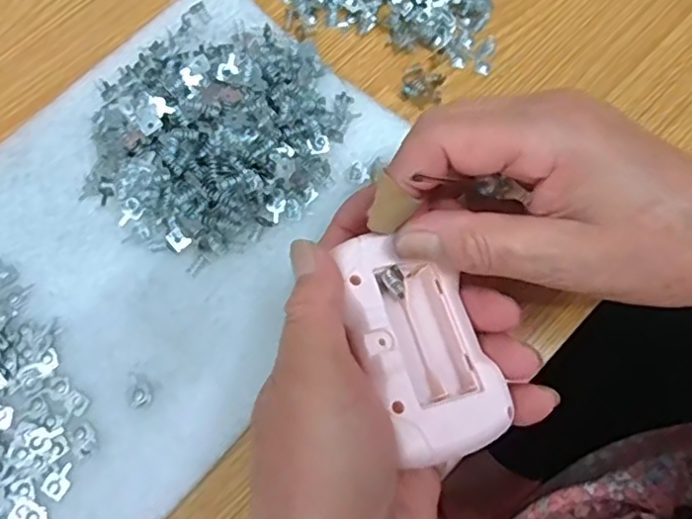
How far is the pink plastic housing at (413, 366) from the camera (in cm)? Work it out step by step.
Edges: (366, 233), (457, 462)
True size ≈ 9.3 cm
Size in pixels = √((457 - 366)² + (462 - 233)²) = 246 px
Focal length ≈ 610 px
Distance from the camera = focal length · true size / size in pixels = 610 · 9.3 / 246 = 23.1 cm
